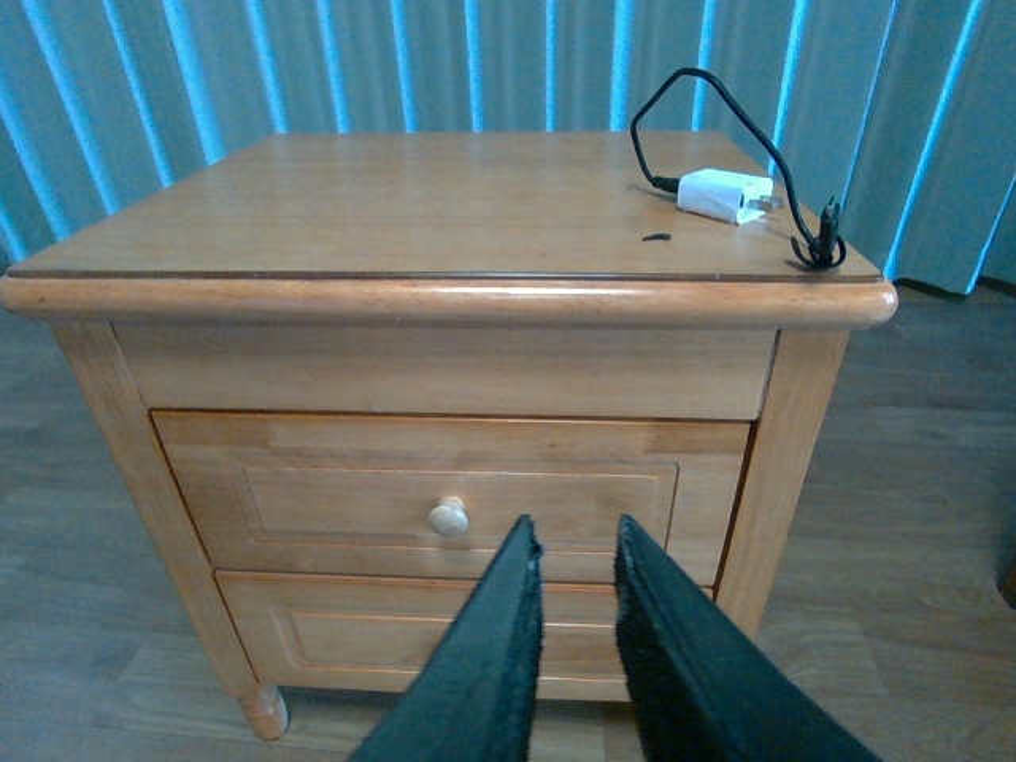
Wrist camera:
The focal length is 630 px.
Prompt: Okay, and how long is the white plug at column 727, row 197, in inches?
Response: ~2.4 inches

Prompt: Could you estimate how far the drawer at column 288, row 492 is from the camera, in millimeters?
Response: ~427 millimeters

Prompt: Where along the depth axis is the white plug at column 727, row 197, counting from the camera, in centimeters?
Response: ~38.3 centimeters

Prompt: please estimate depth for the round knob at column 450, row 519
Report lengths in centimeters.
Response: ~40.2 centimeters

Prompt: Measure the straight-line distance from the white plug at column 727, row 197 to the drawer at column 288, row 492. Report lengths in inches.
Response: ~13.4 inches

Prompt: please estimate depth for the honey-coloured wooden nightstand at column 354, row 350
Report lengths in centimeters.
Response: ~35.9 centimeters

